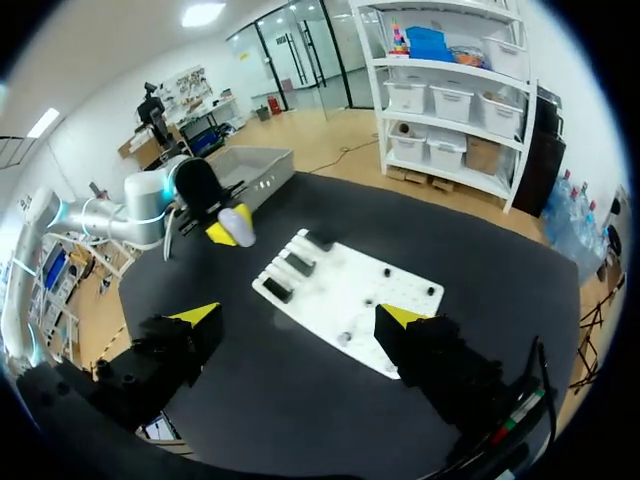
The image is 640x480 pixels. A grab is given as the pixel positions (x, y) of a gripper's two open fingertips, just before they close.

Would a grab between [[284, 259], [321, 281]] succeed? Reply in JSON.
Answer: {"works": true}

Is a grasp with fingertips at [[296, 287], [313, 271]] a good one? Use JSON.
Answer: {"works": false, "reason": "finger_hits_object"}

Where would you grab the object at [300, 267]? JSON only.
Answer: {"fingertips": [[295, 277], [309, 259]]}

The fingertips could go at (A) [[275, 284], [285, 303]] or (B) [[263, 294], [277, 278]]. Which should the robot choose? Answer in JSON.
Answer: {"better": "B", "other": "too_narrow"}

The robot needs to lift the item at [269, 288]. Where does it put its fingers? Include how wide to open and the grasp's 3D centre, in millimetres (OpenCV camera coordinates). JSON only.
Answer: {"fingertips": [[272, 303], [287, 284]], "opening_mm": 42, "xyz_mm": [-45, 101, 345]}

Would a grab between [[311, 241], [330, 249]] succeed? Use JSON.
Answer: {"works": false, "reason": "too_narrow"}

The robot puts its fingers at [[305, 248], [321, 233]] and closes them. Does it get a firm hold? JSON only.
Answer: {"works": true}

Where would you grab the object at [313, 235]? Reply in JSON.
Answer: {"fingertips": [[318, 261], [335, 234]]}

